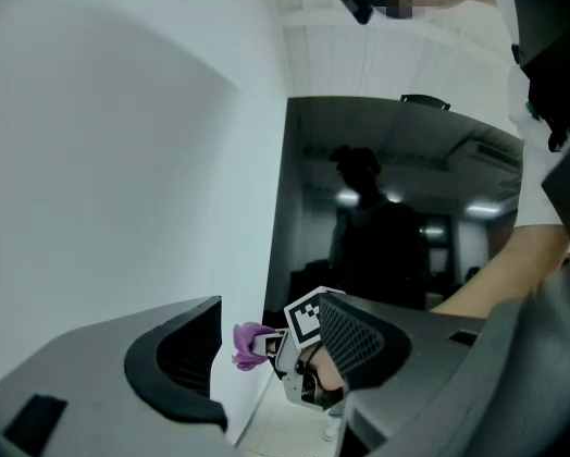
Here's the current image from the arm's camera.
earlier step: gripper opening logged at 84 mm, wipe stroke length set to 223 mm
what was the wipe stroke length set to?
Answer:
223 mm
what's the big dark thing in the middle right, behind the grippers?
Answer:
a glossy black screen
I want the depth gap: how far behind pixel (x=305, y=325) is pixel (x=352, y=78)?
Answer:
approx. 1018 millimeters
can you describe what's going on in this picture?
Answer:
a gripper's grey and black jaws are in the foreground, with a person's arm, a second device holding something purple, and a shiny dark panel showing a person's reflection behind them.
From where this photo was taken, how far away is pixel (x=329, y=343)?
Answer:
approx. 87 millimeters
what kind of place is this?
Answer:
it's an indoor room with plain white walls and a pale tiled floor.
